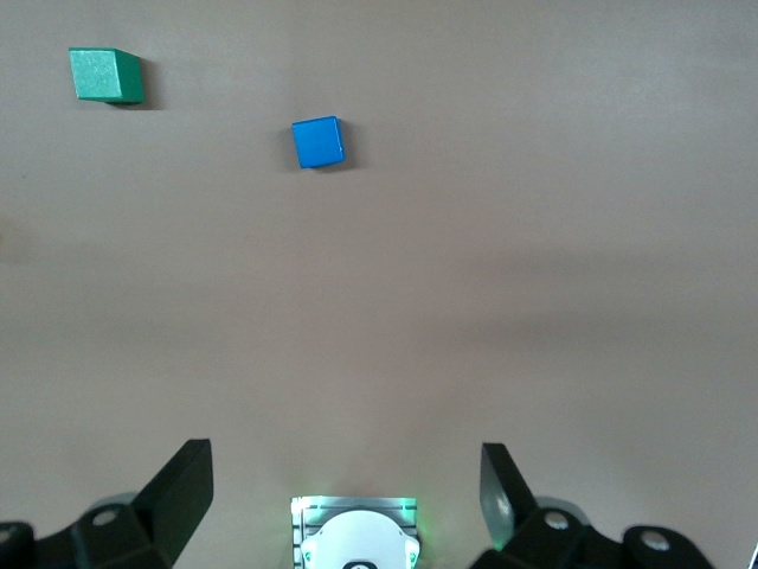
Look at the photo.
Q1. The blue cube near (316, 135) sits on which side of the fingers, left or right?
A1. Left.

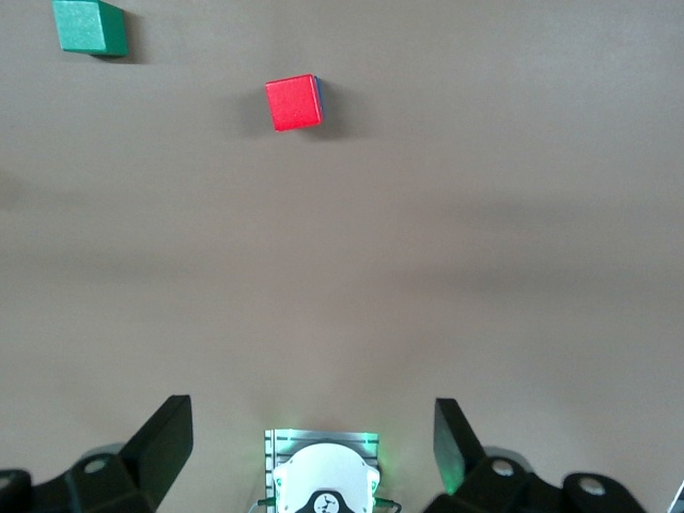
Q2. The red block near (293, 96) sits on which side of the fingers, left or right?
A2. Left.

